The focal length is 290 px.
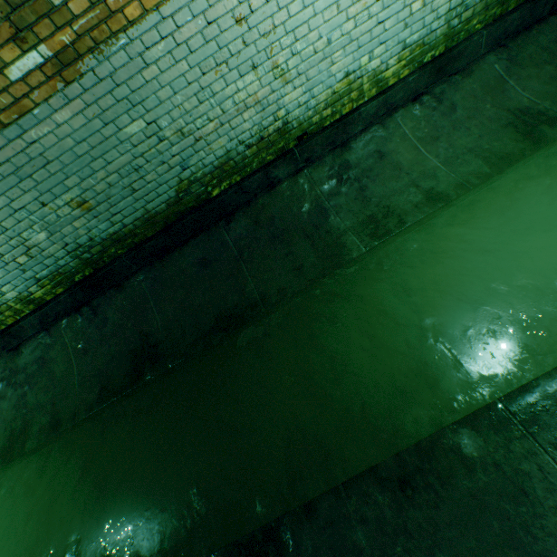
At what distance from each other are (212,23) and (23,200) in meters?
2.44

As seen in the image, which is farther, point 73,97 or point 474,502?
point 73,97

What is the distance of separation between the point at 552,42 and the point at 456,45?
3.60 feet

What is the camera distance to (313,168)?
11.7ft

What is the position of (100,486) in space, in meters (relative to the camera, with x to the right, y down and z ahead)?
(-1.78, 2.09, 2.92)

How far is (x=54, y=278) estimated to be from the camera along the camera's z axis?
359cm

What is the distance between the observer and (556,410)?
73.1 inches

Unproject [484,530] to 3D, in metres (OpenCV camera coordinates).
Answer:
(1.20, 1.47, 1.68)

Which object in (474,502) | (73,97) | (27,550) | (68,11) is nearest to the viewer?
(474,502)

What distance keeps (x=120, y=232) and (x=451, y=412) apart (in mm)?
3794

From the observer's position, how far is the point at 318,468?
2.30 meters

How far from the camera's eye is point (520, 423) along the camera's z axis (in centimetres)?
189

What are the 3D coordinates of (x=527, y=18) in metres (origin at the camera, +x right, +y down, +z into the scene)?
(2.91, -3.04, 3.37)

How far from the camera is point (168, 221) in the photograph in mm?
3618

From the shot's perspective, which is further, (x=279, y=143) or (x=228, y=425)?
(x=279, y=143)

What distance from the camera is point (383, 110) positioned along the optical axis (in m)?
3.51

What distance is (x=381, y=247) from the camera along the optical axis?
10.2 ft

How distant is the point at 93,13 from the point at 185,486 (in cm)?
392

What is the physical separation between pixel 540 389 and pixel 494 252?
49.4 inches

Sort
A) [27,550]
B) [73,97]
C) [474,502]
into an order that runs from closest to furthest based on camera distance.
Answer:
[474,502], [73,97], [27,550]

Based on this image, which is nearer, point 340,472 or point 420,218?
point 340,472

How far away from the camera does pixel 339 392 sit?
254 cm

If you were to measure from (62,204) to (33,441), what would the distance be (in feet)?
9.06
